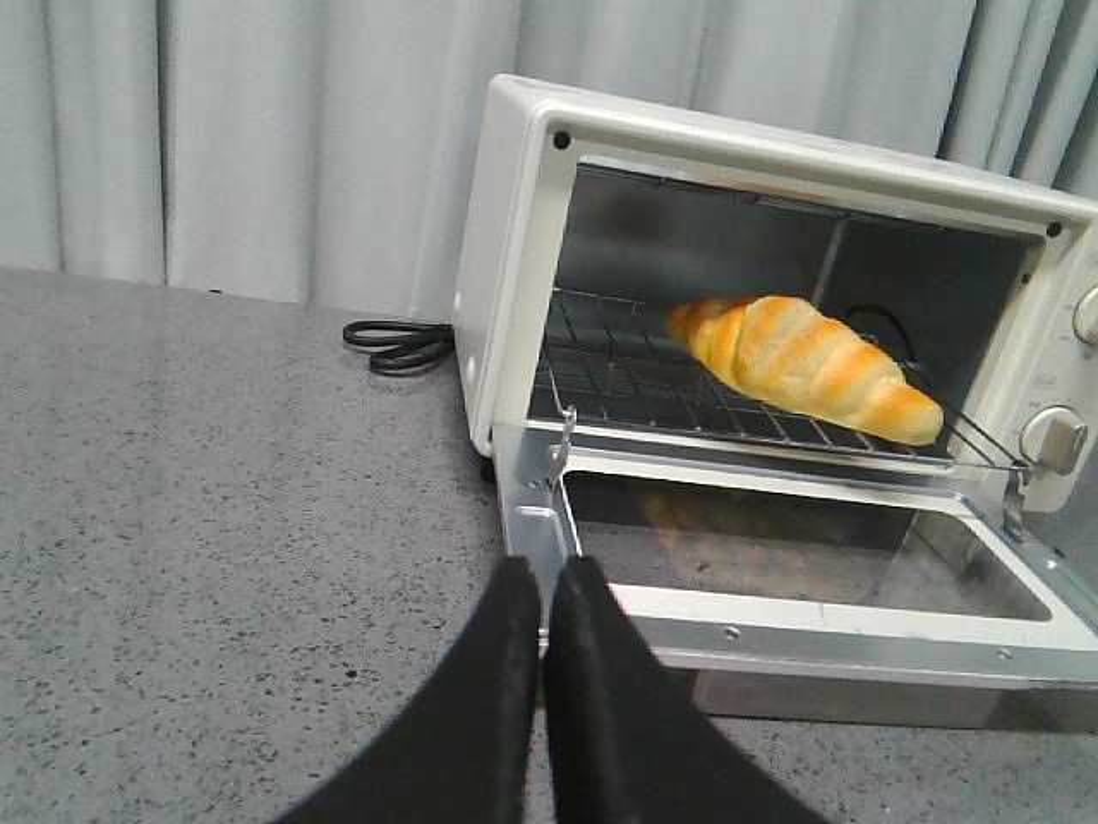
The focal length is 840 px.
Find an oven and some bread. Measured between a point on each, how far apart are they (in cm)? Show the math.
Oven: at (820, 570), depth ≈ 44.3 cm
Bread: at (772, 347), depth ≈ 43.4 cm
Difference across the image ≈ 11.9 cm
Depth difference = 44.3 - 43.4 = 0.9 cm
Distance = √(difference across the image² + depth difference²) = √(11.9² + 0.9²) = 11.9 cm
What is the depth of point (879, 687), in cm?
33.2
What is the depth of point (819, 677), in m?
0.326
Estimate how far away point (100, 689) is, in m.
0.286
